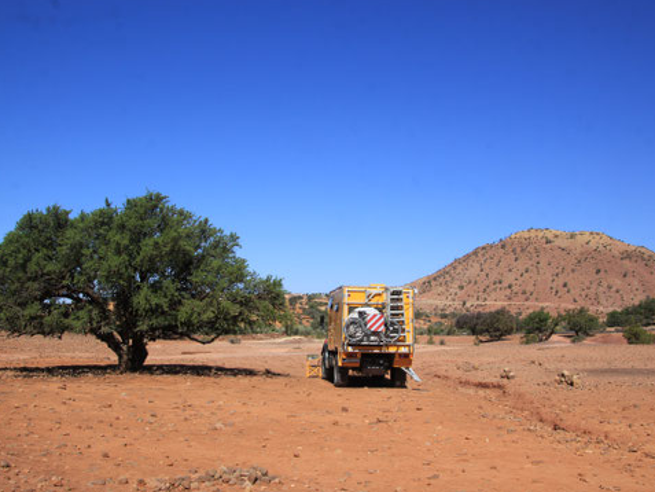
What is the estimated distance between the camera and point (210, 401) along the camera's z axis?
54.2 ft

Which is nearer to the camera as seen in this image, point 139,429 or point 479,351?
point 139,429

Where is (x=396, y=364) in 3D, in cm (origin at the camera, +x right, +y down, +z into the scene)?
(229, 397, 2134)

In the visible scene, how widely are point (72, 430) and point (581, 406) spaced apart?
13.3 metres

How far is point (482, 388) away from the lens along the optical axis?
23727 mm

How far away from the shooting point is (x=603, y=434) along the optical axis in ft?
44.2

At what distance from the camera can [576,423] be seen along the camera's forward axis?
14.9 meters

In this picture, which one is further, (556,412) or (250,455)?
(556,412)

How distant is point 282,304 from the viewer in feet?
78.4

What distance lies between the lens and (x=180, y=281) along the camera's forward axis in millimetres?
23120

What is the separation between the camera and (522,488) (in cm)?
903

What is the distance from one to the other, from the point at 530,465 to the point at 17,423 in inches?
359

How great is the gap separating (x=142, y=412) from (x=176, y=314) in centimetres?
752

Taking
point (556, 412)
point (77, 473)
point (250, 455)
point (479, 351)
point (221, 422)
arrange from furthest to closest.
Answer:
point (479, 351), point (556, 412), point (221, 422), point (250, 455), point (77, 473)

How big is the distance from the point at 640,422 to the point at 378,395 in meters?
7.40

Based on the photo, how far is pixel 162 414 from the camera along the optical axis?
14.2 metres

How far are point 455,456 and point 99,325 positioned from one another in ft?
46.1

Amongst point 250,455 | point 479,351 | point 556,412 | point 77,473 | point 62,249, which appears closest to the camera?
point 77,473

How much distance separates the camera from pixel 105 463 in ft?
31.2

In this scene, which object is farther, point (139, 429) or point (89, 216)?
point (89, 216)

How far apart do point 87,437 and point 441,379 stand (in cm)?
1841

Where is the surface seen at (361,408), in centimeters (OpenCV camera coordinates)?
(89, 427, 1671)

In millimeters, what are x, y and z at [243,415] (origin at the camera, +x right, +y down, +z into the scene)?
(-1939, 3921, 14648)
